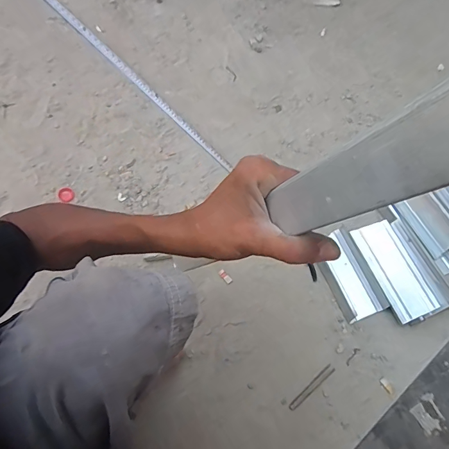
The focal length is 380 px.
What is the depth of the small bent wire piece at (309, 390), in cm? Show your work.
Edge pixels: (289, 409), (331, 366)
Physical size ≈ 10.5 cm
Size in the image = √((331 − 289)² + (409 − 366)²) = 60 px
Distance = focal length × physical size ÷ size in the image = 380 × 10.5 ÷ 60 = 66.5 cm
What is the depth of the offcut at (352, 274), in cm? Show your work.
Edge pixels: (330, 233), (372, 315)
Physical size ≈ 17.8 cm
Size in the image = √((372 − 330)² + (315 − 233)²) = 92 px
Distance = focal length × physical size ÷ size in the image = 380 × 17.8 ÷ 92 = 73.5 cm
